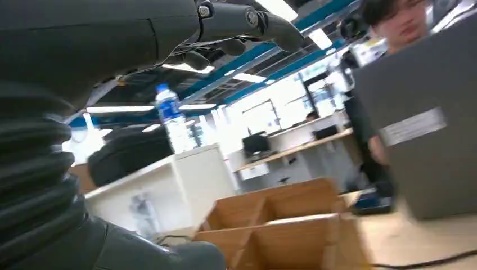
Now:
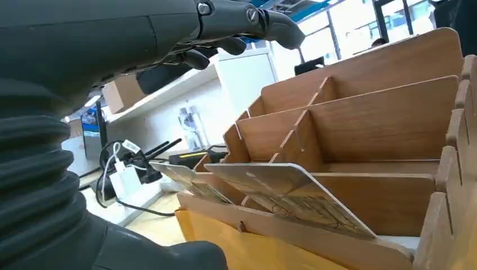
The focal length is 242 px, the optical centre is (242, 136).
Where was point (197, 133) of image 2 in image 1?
[149, 220]
